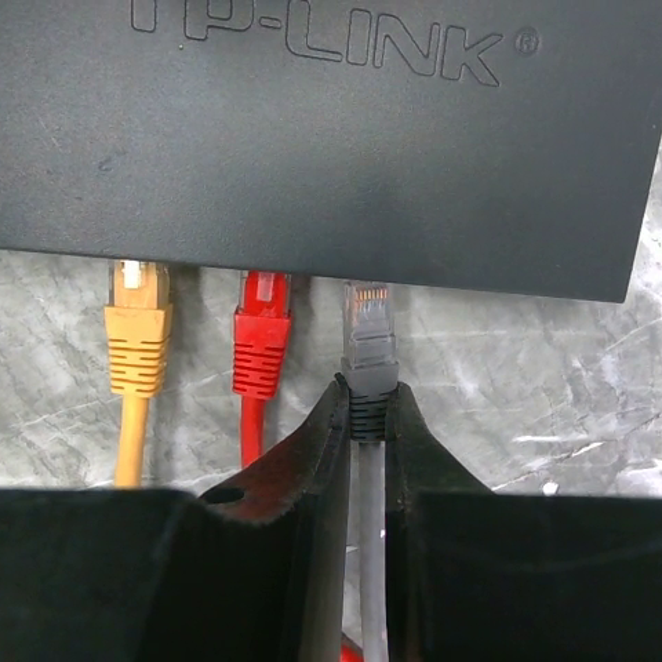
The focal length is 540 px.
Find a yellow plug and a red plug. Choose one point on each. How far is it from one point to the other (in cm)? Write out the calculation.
Yellow plug: at (138, 311), depth ≈ 12.4 cm
Red plug: at (261, 330), depth ≈ 13.2 cm
Difference across the image ≈ 2.7 cm
Depth difference = 13.2 − 12.4 = 0.8 cm
Total distance = √(difference across the image² + depth difference²) = √(2.7² + 0.8²) = 2.8 cm
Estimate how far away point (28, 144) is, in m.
0.104
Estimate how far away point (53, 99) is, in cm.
10.2
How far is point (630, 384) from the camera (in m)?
0.169
